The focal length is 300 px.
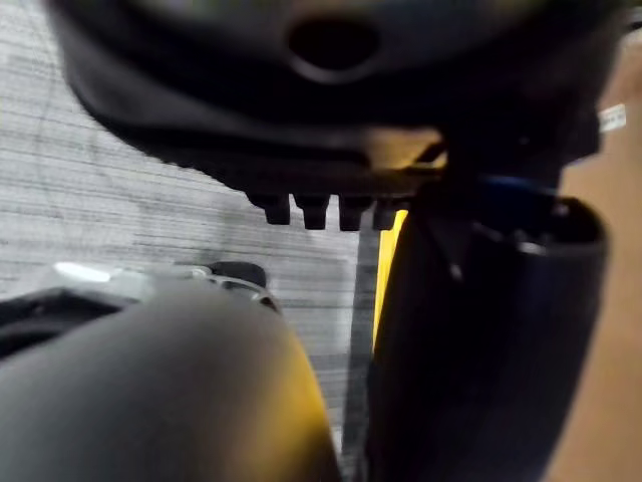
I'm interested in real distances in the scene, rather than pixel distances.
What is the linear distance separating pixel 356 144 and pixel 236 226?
0.518 metres

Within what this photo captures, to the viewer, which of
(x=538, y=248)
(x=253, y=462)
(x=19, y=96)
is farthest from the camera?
(x=19, y=96)

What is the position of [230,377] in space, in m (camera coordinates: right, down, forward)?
(-0.026, 0.030, 0.075)

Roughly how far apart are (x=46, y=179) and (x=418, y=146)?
633mm

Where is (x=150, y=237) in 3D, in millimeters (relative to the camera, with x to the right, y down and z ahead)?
(-305, -33, 495)

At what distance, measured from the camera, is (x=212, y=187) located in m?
0.527

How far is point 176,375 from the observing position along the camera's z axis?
0.063 m

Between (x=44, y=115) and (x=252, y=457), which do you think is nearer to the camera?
(x=252, y=457)

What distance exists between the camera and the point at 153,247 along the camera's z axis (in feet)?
1.626

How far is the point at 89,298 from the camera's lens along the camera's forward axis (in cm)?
7.3

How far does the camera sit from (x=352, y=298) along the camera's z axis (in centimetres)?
61.7

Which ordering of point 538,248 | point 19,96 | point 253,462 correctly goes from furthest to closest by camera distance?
point 19,96 > point 253,462 > point 538,248

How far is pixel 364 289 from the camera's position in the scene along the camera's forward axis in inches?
24.70

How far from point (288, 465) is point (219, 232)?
509 mm

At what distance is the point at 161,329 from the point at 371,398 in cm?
5.5

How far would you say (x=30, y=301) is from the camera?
0.077m

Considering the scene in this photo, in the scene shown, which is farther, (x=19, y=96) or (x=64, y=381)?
(x=19, y=96)

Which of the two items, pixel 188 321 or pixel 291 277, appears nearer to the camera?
pixel 188 321

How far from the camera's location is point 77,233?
1.541 feet

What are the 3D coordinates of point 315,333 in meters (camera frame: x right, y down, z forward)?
(-0.039, 0.153, 0.595)

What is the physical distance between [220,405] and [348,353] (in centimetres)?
57.7

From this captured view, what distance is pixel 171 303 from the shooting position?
0.087 m

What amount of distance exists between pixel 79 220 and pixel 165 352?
1.807 ft
